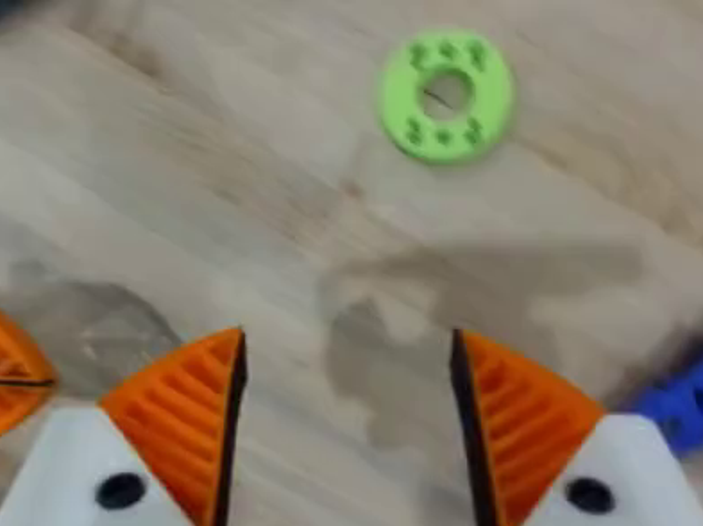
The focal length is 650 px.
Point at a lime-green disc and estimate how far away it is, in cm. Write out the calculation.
Pixel: (442, 52)
Endpoints: (380, 96), (514, 96)
Apparent size = 514 - 380 = 134 px
True size ≈ 8.9 cm
Depth = focal length × true size / apparent size = 650 × 8.9 / 134 = 43.2 cm
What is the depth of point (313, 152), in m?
0.465
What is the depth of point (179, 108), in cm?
46.8
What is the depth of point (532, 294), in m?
0.462
